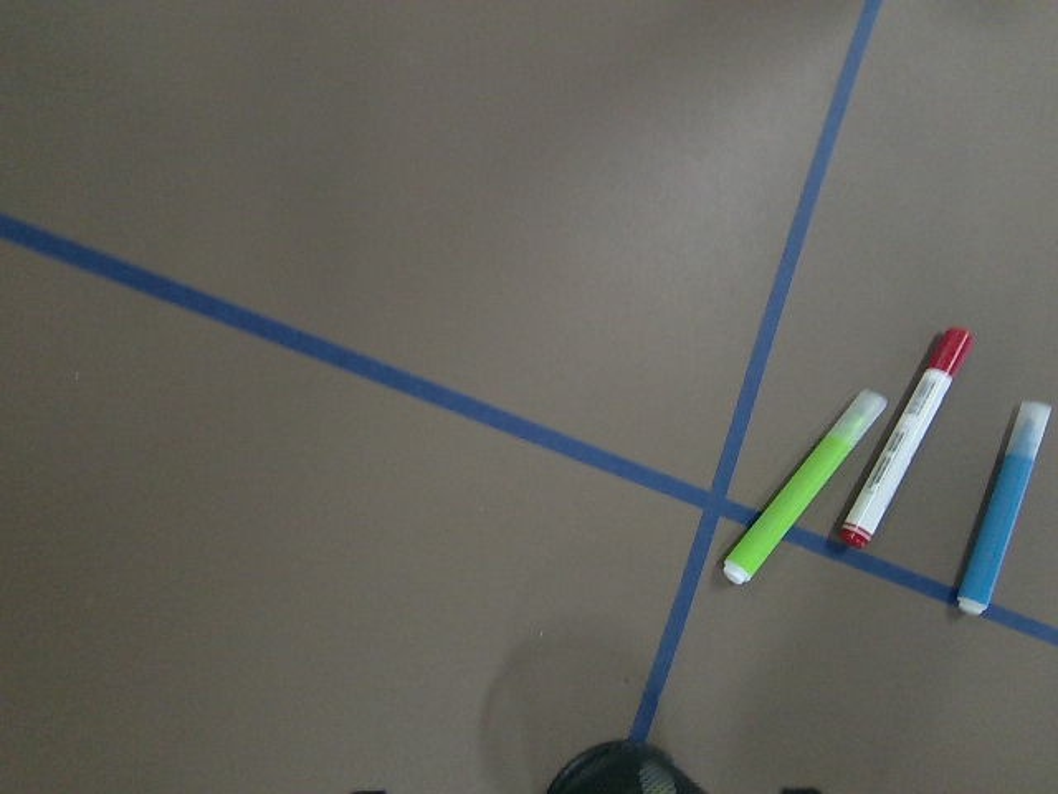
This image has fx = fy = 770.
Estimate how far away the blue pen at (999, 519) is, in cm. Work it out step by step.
True span ~ 13.3 cm
Opposite edges: (969, 612), (1038, 403)
Apparent span = sqrt((1038 - 969)**2 + (612 - 403)**2) = 220 px
Depth = focal length * true span / apparent span = 770 * 13.3 / 220 = 46.5 cm
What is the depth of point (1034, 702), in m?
0.46
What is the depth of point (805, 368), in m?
0.42
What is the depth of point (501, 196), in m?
0.38
